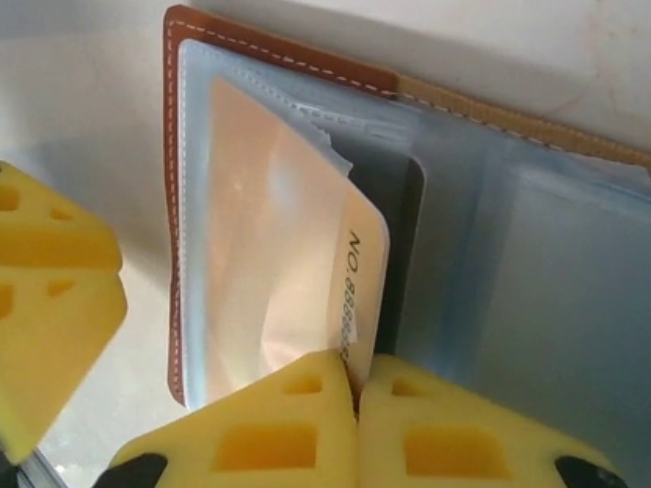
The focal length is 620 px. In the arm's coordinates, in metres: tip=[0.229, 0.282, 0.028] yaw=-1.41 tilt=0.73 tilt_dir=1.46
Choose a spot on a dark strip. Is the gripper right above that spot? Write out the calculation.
Dark strip: pixel (402, 242)
Where the gripper would land: (421, 341)
Error right in the image: about -0.004 m
Error up in the image: about 0.017 m
Image right, in the arm's axes = (cos(yaw), sin(yaw)) = (cos(-1.41), sin(-1.41)) = (0.160, -0.987)
Image up, in the arm's axes = (-sin(yaw), cos(yaw)) = (0.987, 0.160)
Move = error right * image right + error up * image up = -0.004 * (0.160, -0.987) + 0.017 * (0.987, 0.160) = (0.016, 0.007) m
Target = tip + move = (0.229, 0.282) + (0.016, 0.007) = (0.245, 0.289) m
Length of the move = sqrt(0.016^2 + 0.007^2) = 0.017 m
Lined up (within 0.02 m)? 0.017 < 0.02, so yes
